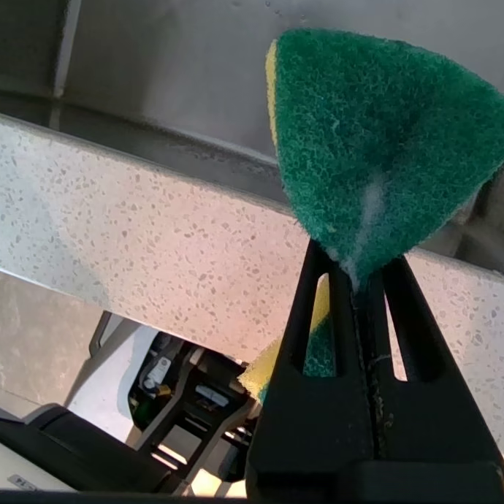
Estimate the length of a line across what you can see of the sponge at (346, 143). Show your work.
Physical span ≈ 4.6 cm
Opposite edges: (286, 194), (448, 58)
Span in the image = √((448 - 286)² + (194 - 58)²) = 212 px
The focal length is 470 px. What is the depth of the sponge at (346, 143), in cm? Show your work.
Depth = focal length × physical span / span in the image = 470 × 4.6 / 212 = 10.2 cm
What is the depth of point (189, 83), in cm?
49.6
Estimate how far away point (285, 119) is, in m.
0.102
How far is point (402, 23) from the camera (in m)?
0.450
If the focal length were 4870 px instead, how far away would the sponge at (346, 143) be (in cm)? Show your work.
Depth = focal length × physical span / span in the image = 4870 × 4.6 / 212 = 105.7 cm
